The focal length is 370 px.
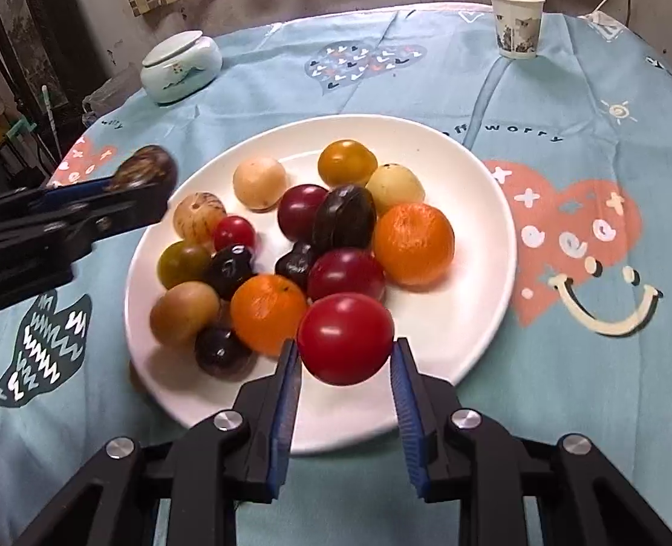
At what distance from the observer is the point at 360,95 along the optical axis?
375mm

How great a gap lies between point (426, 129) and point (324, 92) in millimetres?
198

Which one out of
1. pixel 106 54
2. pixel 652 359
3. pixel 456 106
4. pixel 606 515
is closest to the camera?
pixel 606 515

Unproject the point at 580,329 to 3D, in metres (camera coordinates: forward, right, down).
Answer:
(0.178, 0.139, 0.034)

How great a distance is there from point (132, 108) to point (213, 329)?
530mm

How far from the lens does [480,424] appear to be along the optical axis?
0.072 metres

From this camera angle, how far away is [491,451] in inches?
2.46

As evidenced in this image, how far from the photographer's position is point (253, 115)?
0.400 meters

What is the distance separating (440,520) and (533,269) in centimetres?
15.5

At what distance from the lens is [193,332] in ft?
0.642

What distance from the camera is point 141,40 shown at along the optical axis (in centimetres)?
115.3

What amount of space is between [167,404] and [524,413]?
184 mm

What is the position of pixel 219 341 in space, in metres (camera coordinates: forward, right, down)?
(0.194, -0.064, 0.038)

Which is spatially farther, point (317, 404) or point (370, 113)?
point (370, 113)

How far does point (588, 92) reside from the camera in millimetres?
293

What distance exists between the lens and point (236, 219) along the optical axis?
0.244m

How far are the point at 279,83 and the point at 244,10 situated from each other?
2.882 feet

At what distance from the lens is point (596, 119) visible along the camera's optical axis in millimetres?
265

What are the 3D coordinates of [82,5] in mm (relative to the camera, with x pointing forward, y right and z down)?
(1009, -1127, -1142)

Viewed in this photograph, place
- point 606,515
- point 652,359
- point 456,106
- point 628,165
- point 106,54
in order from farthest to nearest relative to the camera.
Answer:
point 106,54 → point 456,106 → point 628,165 → point 652,359 → point 606,515

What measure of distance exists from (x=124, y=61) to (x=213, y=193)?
154.0 cm

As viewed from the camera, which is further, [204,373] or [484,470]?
[204,373]

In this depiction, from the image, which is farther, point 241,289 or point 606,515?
point 241,289
